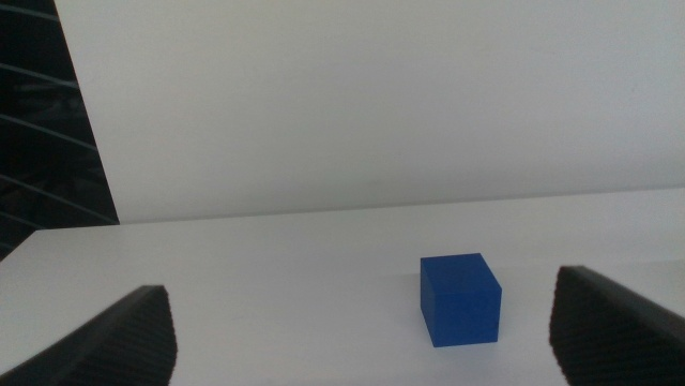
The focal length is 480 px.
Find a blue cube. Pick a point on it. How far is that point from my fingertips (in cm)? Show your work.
Where the fingertips would meet: at (363, 312), depth ≈ 11.9 cm
Blue cube: at (460, 285), depth ≈ 36.1 cm
Ahead = object depth − fingertip depth = 36.1 − 11.9 = 24.2 cm
Right of the fingertips ≈ 8.0 cm
Down from the fingertips ≈ 3.9 cm
Straight-line distance = √(ahead² + right² + down²) = √(24.2² + 8.0² + 3.9²) = 25.8 cm
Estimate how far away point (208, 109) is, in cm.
58.2
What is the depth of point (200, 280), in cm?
47.6
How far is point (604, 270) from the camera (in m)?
0.45
